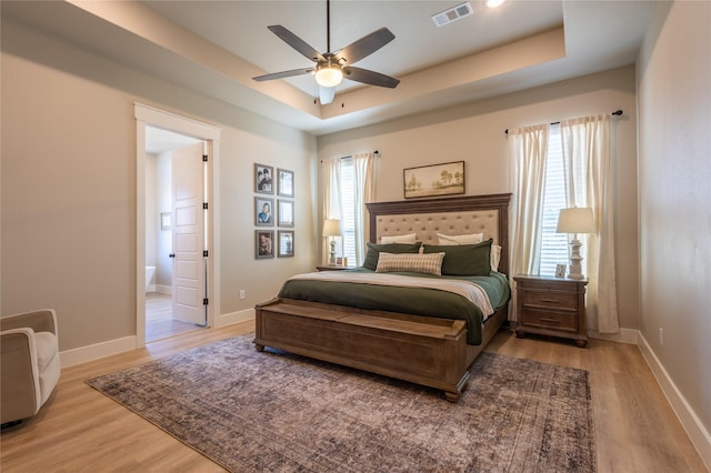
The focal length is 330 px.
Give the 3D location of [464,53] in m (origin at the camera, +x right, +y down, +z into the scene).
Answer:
(1.29, -2.16, 3.85)

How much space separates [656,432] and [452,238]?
2.66 metres

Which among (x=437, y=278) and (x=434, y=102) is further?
(x=434, y=102)

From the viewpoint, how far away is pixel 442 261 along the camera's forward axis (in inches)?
148

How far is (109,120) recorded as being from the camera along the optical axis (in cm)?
326

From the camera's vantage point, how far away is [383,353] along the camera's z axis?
2.53 metres

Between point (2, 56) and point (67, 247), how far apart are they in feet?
5.30

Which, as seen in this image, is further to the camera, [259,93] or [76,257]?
[259,93]

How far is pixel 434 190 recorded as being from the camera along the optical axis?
4695 millimetres

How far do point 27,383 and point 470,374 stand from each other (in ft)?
9.88

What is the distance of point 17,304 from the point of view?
269 centimetres

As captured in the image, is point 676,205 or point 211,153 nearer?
point 676,205

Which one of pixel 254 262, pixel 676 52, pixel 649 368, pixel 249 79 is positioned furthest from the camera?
pixel 254 262

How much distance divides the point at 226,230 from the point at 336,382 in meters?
2.76

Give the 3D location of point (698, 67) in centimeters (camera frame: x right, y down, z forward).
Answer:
(183, -91, 174)

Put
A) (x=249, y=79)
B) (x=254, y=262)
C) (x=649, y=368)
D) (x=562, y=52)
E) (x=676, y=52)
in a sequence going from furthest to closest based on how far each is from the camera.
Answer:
(x=254, y=262) → (x=249, y=79) → (x=562, y=52) → (x=649, y=368) → (x=676, y=52)

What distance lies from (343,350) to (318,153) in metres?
4.08

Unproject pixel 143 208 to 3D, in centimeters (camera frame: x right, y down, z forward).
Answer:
(-226, -30, 348)

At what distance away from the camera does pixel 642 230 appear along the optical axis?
3.25m

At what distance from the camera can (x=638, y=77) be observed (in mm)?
3348

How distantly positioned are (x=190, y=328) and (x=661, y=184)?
5095 mm

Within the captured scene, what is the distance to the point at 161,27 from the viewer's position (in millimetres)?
3115

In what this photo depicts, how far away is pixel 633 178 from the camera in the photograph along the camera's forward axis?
11.4 feet
